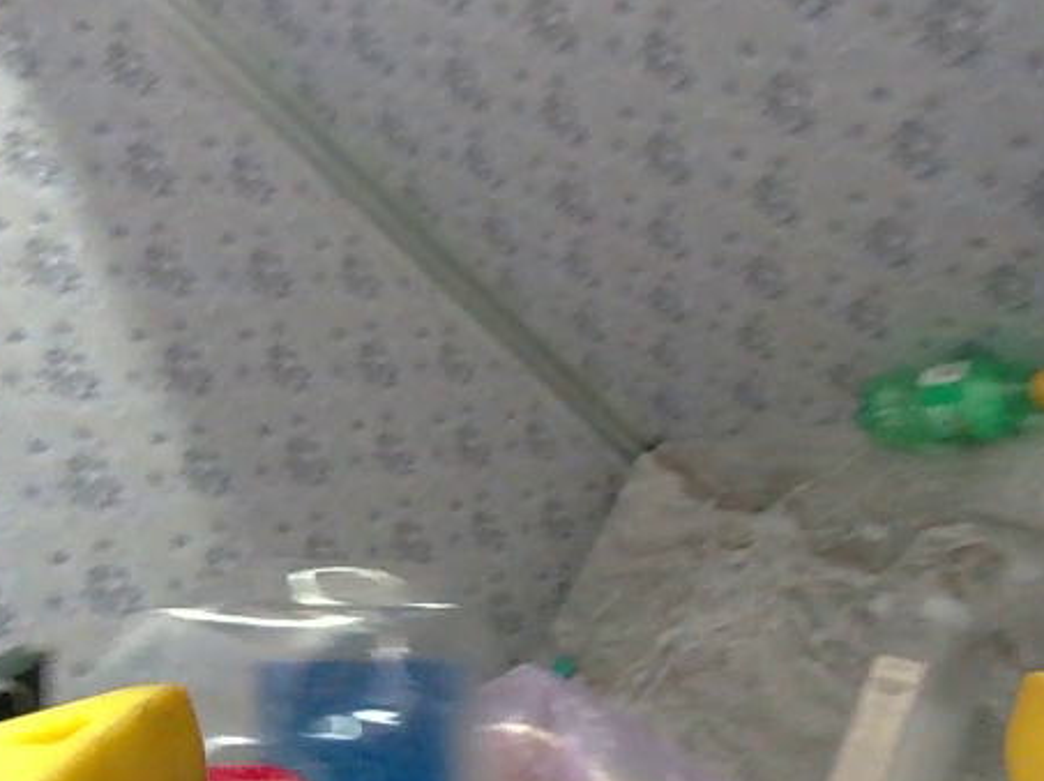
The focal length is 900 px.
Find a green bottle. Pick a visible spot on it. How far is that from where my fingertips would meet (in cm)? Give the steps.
Where the fingertips would meet: pixel (605, 724), depth ≈ 9.3 cm
Green bottle: pixel (973, 399), depth ≈ 64.7 cm
Forward = object depth - fingertip depth = 64.7 - 9.3 = 55.4 cm
Right of the fingertips ≈ 27.2 cm
Down from the fingertips ≈ -2.4 cm
Total distance = √(forward² + right² + down²) = √(55.4² + 27.2² + (-2.4)²) = 61.8 cm
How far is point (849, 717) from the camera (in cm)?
60.2
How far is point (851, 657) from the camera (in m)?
0.632
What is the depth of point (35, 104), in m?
0.712
